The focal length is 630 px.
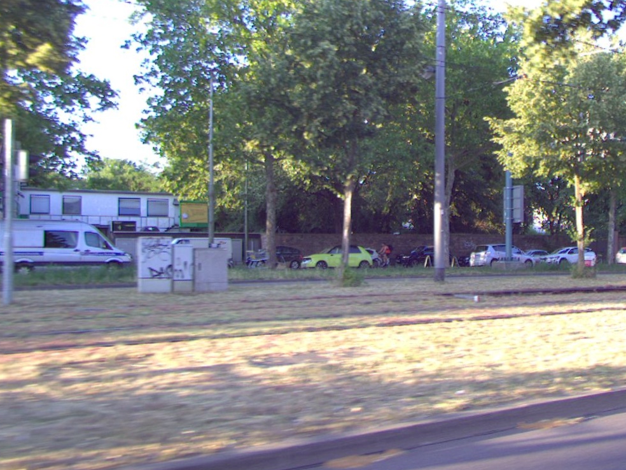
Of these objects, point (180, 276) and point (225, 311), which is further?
point (180, 276)

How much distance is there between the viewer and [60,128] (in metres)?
27.6

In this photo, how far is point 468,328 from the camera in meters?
9.03

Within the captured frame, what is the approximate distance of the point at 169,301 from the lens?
41.5ft

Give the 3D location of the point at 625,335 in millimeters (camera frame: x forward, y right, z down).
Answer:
(8208, 4259, 1321)

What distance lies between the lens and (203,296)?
46.3ft

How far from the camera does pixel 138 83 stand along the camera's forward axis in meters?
32.1

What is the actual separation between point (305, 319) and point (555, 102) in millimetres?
17083

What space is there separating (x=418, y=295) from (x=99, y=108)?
19131mm

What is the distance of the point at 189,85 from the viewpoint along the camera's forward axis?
3184cm

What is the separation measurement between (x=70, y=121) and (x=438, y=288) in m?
19.0

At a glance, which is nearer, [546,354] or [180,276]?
[546,354]

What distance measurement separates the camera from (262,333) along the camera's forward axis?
845cm

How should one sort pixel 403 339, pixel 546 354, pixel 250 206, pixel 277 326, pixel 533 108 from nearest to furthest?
pixel 546 354, pixel 403 339, pixel 277 326, pixel 533 108, pixel 250 206

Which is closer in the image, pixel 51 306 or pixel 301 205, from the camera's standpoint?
pixel 51 306

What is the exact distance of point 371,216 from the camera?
182ft

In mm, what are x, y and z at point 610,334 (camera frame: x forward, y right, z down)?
(8235, 4068, 1304)

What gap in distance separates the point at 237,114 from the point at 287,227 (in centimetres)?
2426

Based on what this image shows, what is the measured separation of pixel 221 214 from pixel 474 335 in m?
57.9

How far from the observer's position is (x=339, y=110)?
54.4ft

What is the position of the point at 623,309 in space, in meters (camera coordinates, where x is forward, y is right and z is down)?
(11.19, 5.79, 1.33)

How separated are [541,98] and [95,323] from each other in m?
18.5

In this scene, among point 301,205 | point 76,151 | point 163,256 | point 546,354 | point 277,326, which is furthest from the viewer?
point 301,205
